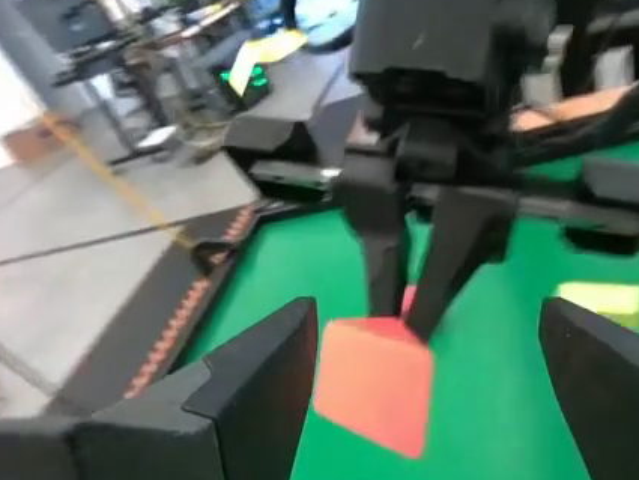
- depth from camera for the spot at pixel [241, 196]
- ~335.7 centimeters
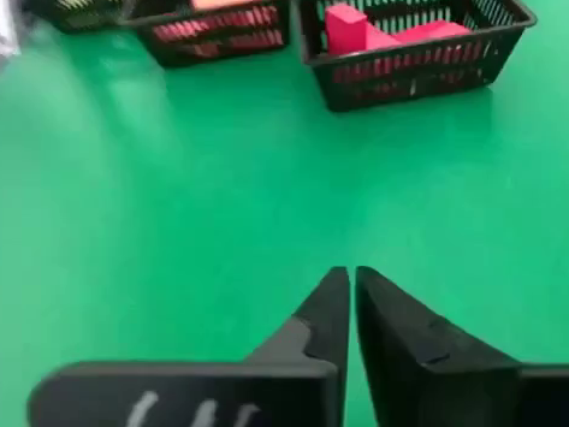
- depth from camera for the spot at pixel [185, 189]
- ~26.6 centimeters
